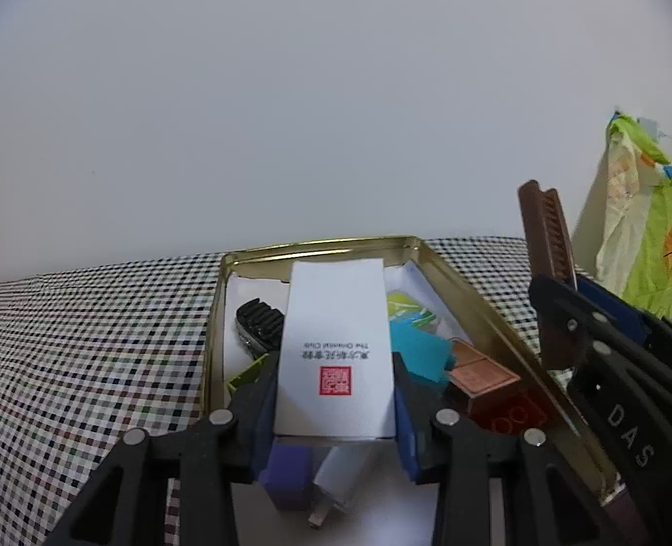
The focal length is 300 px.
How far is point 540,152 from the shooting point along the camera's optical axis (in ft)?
1.073

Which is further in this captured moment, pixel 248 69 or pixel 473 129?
pixel 473 129

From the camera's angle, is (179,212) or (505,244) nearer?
(179,212)

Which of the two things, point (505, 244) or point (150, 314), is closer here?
point (150, 314)

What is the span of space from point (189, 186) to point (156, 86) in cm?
12.3

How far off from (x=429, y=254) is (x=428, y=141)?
0.474ft

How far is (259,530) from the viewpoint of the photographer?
0.097 m

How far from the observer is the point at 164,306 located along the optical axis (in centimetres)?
26.4

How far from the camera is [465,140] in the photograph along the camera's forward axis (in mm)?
310

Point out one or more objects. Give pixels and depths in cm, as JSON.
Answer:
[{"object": "white red-stamped box", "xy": [335, 347], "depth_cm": 10.9}]

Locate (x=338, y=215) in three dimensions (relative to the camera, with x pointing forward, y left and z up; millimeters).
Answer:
(342, -3, 67)

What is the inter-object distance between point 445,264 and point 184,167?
28.0cm

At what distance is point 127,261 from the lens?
1.066ft

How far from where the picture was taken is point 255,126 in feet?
0.898

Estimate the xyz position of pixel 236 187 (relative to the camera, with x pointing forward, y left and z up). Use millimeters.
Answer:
(306, 108, 93)

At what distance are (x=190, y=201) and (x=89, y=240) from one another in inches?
6.57

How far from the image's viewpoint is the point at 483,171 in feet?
1.101

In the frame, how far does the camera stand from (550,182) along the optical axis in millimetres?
355
